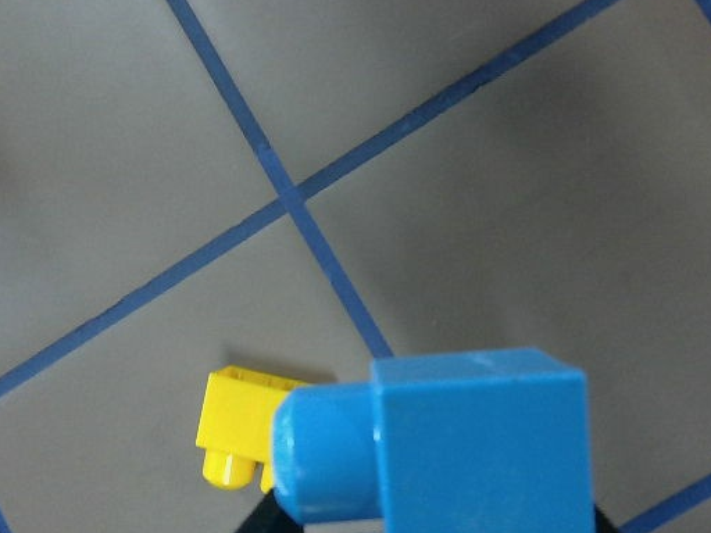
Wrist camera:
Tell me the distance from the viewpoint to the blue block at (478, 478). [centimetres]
Somewhere near 11.1 cm.
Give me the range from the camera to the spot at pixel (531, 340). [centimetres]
33.6 cm.
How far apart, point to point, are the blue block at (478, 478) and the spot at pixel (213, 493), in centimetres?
About 27.9 cm apart.
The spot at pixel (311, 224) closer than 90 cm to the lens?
yes
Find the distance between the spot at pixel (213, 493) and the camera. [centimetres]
Depth: 35.6 cm.
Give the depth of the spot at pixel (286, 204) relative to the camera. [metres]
0.358 m from the camera.
